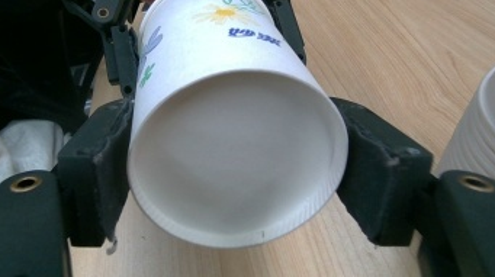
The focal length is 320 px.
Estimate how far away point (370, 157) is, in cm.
7.3
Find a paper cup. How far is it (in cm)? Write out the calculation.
Location: (240, 141)
Edge pixels: (129, 179), (300, 62)
Span in the image = √((300 − 129)² + (179 − 62)²) = 207 px
Actual span ≈ 5.0 cm
Distance = focal length × actual span ÷ span in the image = 320 × 5.0 ÷ 207 = 7.7 cm
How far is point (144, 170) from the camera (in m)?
0.077
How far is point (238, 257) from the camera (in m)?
0.207
